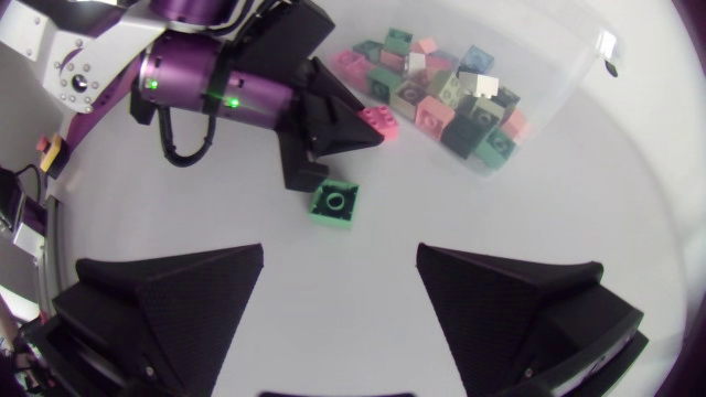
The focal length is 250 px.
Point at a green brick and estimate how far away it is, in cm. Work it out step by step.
Pixel: (332, 208)
Opposite edges: (328, 225), (338, 181)
Span in the image = sqrt((338 - 328)^2 + (225 - 181)^2) = 45 px
True span ≈ 3.6 cm
Distance = focal length * true span / span in the image = 250 * 3.6 / 45 = 20.0 cm
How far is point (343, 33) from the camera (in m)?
0.361
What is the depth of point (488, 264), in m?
0.063
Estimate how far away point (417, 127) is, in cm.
24.5
